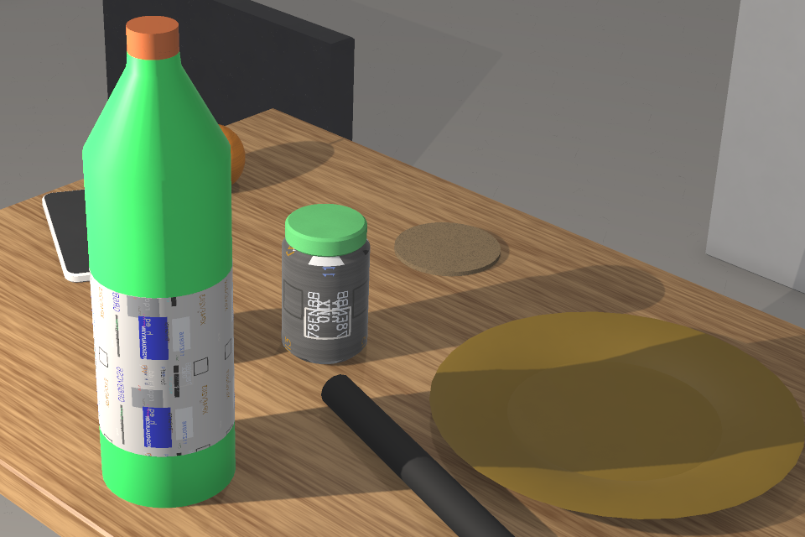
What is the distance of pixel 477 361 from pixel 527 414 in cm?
6.6

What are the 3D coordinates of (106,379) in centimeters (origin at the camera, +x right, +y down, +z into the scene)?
(-18.5, 6.9, 103.2)

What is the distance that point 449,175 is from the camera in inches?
133.12

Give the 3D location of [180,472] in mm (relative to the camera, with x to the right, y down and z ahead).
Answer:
(-141, 130, 1051)

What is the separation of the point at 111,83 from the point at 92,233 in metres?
2.421

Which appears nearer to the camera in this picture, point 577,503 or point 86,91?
point 577,503

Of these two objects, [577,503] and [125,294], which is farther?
[577,503]

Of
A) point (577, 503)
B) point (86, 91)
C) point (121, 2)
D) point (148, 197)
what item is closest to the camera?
point (148, 197)

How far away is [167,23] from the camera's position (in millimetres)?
954

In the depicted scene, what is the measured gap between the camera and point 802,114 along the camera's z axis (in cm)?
286.6

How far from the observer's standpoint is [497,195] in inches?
130.31

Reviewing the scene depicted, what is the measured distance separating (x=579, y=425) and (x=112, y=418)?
32.7 centimetres

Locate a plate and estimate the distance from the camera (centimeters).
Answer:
(617, 415), 116.8 centimeters

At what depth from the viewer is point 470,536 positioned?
1.020 meters

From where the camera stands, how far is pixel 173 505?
106.2 cm

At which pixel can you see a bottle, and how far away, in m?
(161, 279), 0.982 m

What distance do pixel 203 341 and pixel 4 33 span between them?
3162mm

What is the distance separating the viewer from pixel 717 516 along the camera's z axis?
3.527ft

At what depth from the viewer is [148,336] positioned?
3.282 feet
